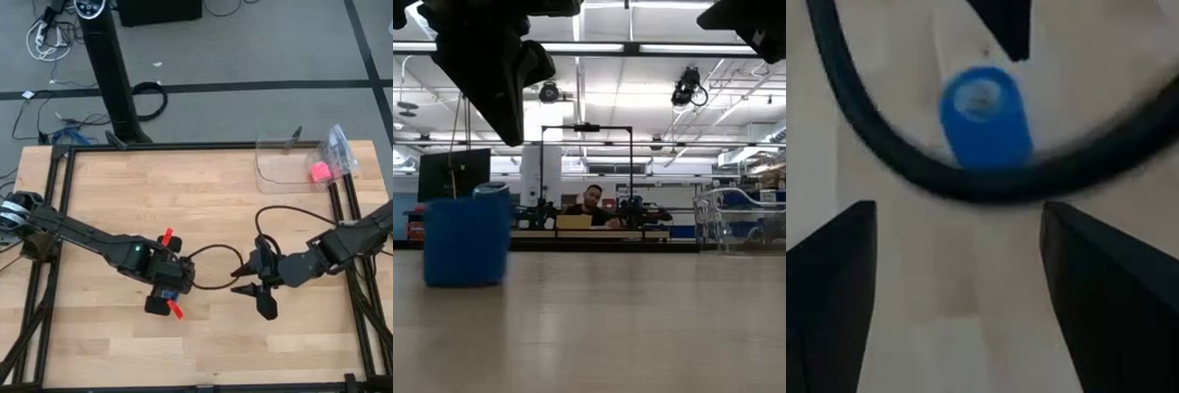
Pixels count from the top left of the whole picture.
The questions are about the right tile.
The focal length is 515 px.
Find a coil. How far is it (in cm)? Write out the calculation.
Location: (986, 117)
Edge pixels: (943, 127), (1024, 111)
Size in pixels = √((1024 - 943)² + (127 - 111)²) = 83 px
Actual size ≈ 4.8 cm
Distance from the camera = focal length · actual size / size in pixels = 515 · 4.8 / 83 = 29.8 cm
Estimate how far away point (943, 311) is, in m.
0.295
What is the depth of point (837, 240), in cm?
8.3
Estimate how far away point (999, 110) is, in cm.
29.5
